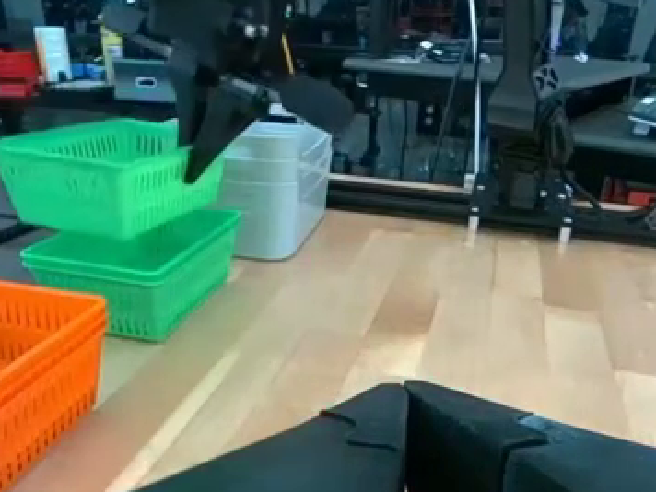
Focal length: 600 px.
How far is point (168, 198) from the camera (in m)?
0.461
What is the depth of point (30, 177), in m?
0.435
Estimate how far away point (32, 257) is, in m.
0.450
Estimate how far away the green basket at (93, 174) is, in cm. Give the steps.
Actual size ≈ 16.2 cm
Edges: (2, 179), (220, 179)
Size in the image = 220 − 2 = 218 px
Depth = focal length × actual size / size in the image = 600 × 16.2 / 218 = 44.6 cm
